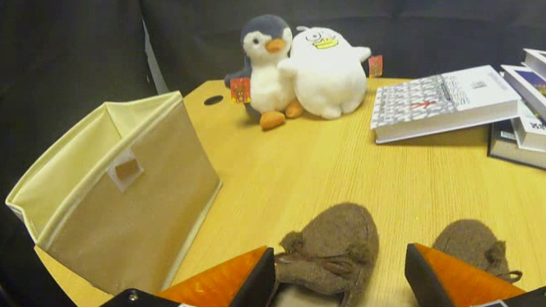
From where this photo was taken, how far away is the round wooden table located at 382,183?
Answer: That's 34.6cm.
Which object has the greater depth, the cream fabric storage box located at 122,193 or the point at 192,86?
Answer: That would be the point at 192,86.
Along the viewing direction, how far away is the point at 390,44?
Answer: Estimated at 67.5cm.
Depth to the point at 307,158, please.
Answer: Looks like 44.2cm.
Can you tell how far the point at 387,73 is from the camera?
Answer: It's about 73.5cm away.
If you measured from the camera, how much farther would the point at 264,127 be than the point at 513,199?
Answer: 30.1cm farther.
